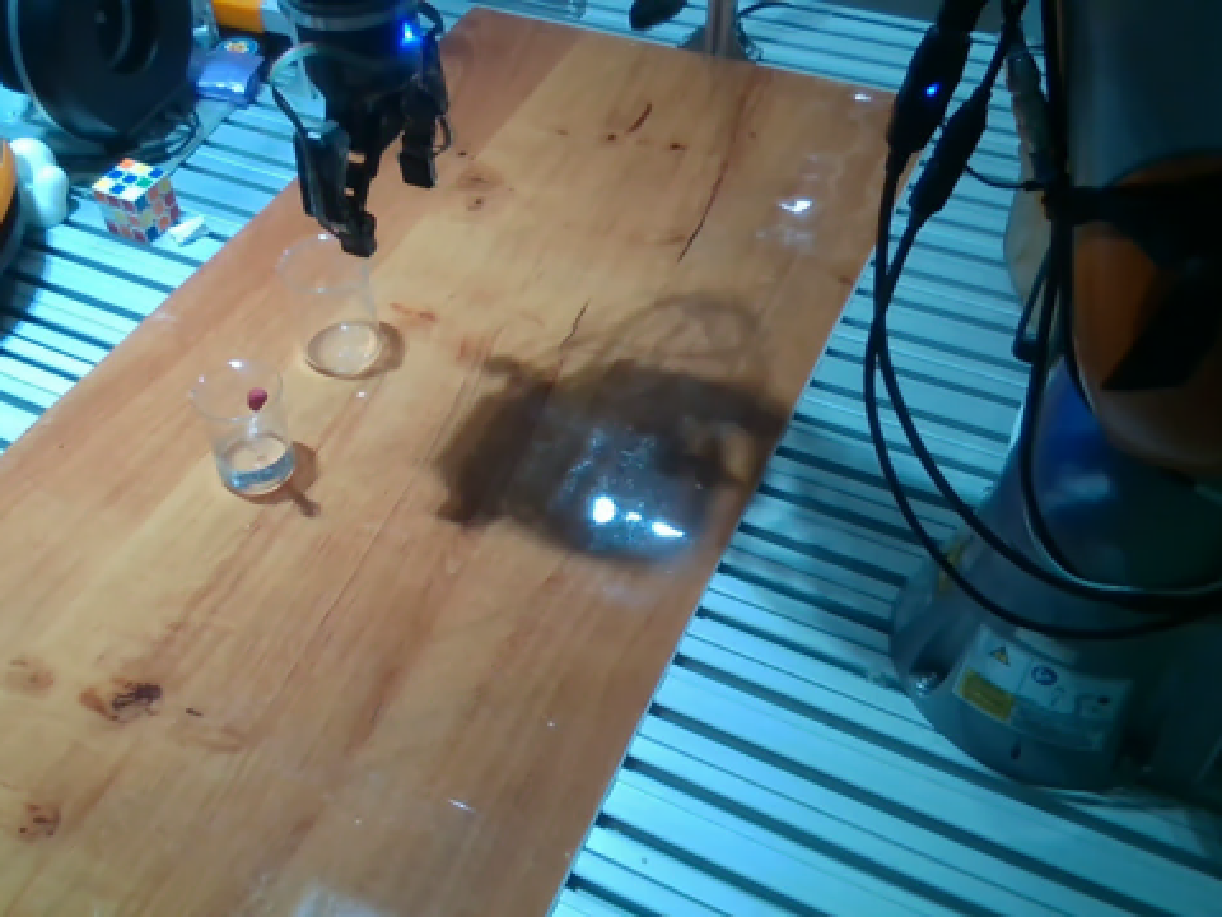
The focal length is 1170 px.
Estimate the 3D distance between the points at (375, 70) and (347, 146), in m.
0.066
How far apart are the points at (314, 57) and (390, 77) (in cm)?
4.8
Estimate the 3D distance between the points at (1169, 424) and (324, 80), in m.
0.511
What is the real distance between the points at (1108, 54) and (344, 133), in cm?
44.9
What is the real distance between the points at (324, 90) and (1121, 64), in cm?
45.9
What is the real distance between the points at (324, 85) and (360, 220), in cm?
9.3
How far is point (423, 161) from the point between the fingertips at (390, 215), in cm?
4.7
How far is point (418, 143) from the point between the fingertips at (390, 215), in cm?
5.5
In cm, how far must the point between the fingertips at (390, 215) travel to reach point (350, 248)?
5.7
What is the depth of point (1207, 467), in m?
0.500
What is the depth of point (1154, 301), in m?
0.483
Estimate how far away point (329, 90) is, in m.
0.728
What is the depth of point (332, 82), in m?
0.723
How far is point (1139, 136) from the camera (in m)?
0.469
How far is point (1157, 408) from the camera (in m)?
0.498
